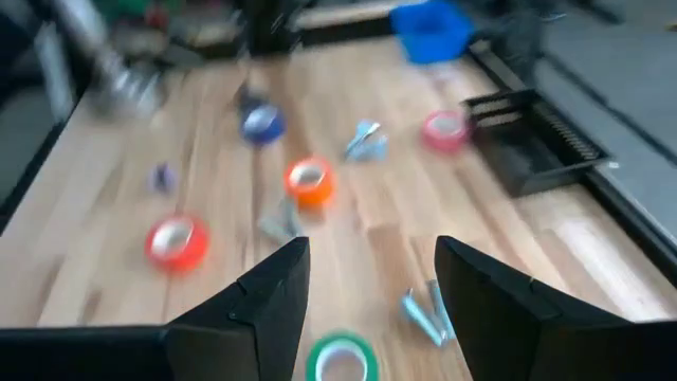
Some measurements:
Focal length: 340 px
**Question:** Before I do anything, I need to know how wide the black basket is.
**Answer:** About 0.118 m, judging by the image.

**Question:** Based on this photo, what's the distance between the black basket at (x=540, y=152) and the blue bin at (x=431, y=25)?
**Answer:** They're about 0.406 m apart.

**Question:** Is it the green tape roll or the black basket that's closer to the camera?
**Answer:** The nearer one is the green tape roll.

